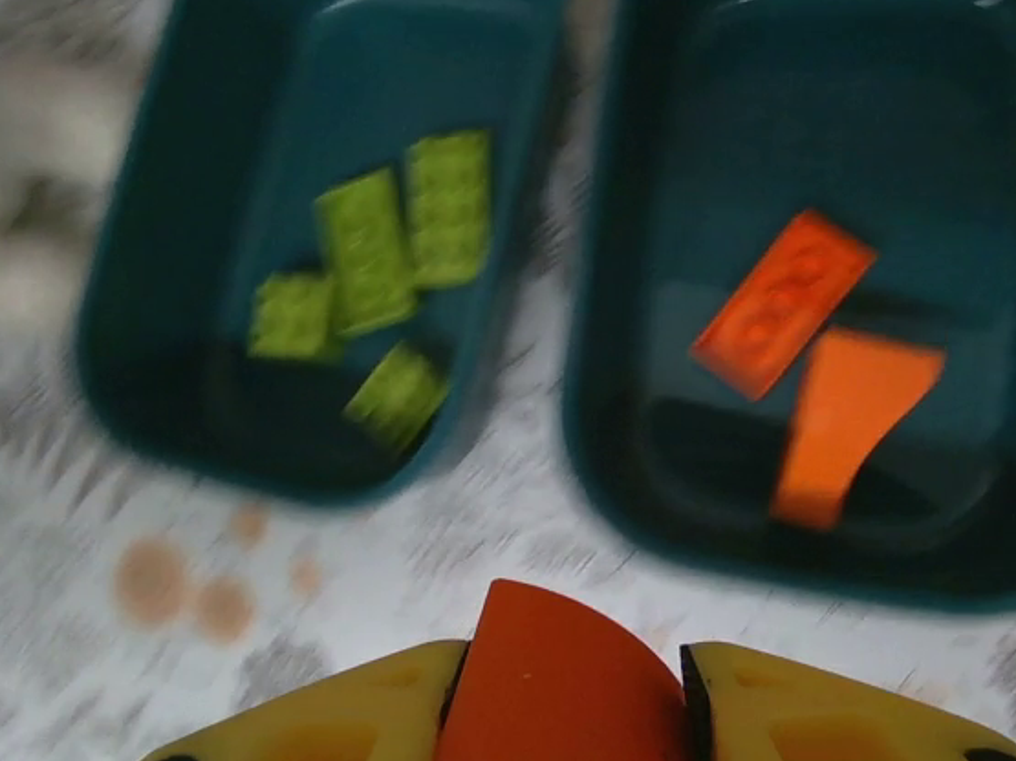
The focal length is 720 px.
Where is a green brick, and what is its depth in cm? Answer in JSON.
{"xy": [447, 180], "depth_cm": 30.1}
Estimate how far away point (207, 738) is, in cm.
6.6
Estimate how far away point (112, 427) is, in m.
0.265
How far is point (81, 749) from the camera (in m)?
0.322
